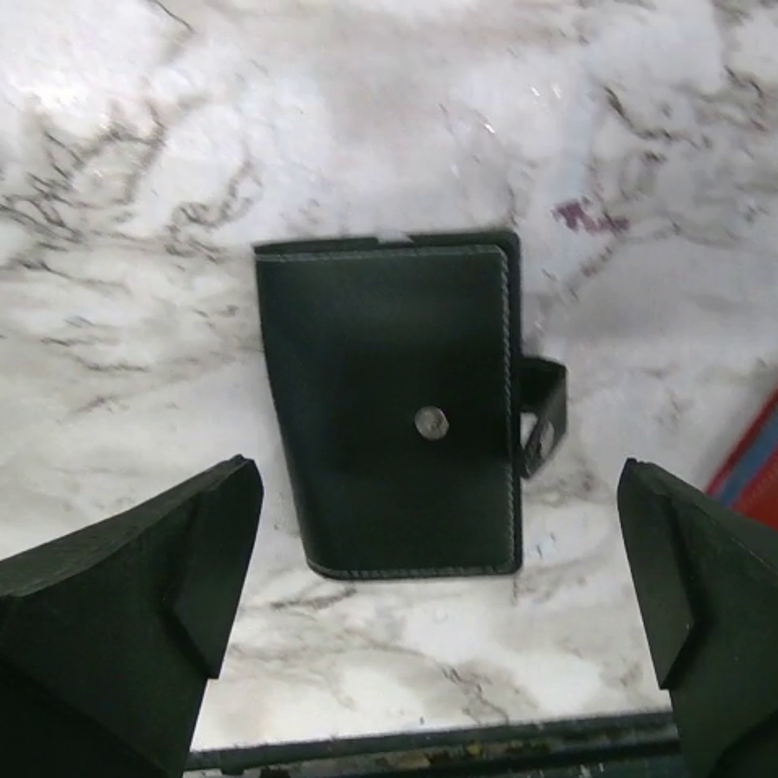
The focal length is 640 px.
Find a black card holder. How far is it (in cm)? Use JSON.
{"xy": [406, 384], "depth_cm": 17.9}
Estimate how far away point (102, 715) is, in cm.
8.8
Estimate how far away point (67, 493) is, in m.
0.202
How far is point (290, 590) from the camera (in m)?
0.228
